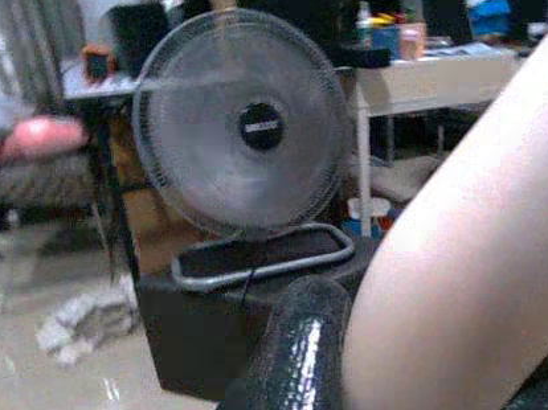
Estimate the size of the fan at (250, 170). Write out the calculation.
Real size ≈ 48.5 cm
Endpoints: (216, 12), (273, 273)
Size in the image = sqrt((273 - 216)^2 + (273 - 12)^2) = 267 px
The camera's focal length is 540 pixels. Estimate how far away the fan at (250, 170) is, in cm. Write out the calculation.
Depth = focal length * real size / size in the image = 540 * 48.5 / 267 = 98.1 cm
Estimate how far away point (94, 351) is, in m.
1.355
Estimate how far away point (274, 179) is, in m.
1.036
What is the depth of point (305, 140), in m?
1.046
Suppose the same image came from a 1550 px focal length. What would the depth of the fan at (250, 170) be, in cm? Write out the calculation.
Depth = focal length * real size / size in the image = 1550 * 48.5 / 267 = 281.6 cm
